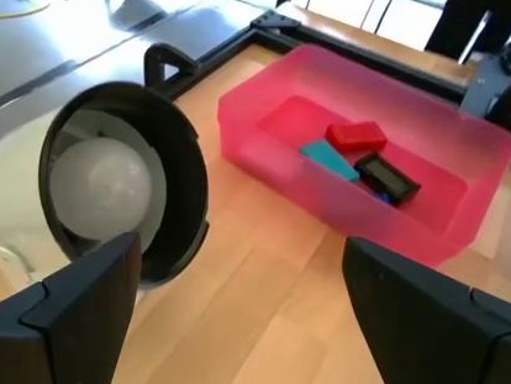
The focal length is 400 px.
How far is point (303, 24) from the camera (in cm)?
65.1
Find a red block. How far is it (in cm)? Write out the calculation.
Pixel: (354, 136)
Edge pixels: (326, 139), (384, 134)
Size in the image = √((384 − 326)² + (139 − 134)²) = 58 px
Real size ≈ 6.8 cm
Depth = focal length × real size ÷ size in the image = 400 × 6.8 ÷ 58 = 46.9 cm
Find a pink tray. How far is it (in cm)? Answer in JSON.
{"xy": [316, 90], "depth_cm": 51.7}
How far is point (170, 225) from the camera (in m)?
0.26
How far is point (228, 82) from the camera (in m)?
0.54
